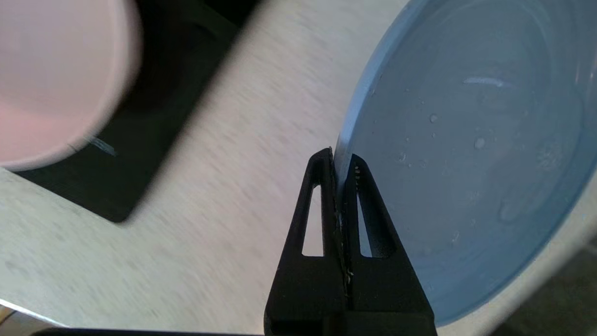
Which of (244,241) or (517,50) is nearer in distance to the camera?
(517,50)

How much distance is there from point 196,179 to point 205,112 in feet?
0.14

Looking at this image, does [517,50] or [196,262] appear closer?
[517,50]

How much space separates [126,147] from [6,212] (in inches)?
3.50

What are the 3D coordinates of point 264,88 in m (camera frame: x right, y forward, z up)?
(-0.021, 0.192, 0.048)

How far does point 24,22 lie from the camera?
0.535 feet

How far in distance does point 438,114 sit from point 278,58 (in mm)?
95

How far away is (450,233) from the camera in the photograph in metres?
0.20

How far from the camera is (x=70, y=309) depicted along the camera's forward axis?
0.22 metres

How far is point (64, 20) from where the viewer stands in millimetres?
164

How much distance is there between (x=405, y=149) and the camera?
171mm

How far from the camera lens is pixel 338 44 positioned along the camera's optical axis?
189 millimetres

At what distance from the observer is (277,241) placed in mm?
225

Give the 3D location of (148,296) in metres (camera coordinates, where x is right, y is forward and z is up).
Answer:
(-0.109, 0.228, -0.093)

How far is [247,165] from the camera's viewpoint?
20.6 centimetres

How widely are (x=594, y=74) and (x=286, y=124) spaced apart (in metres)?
0.19

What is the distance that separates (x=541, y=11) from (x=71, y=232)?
0.31 meters

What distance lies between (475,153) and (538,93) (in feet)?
0.17

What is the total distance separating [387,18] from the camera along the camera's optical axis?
0.617 ft

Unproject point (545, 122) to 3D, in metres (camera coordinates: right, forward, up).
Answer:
(0.153, 0.194, 0.028)
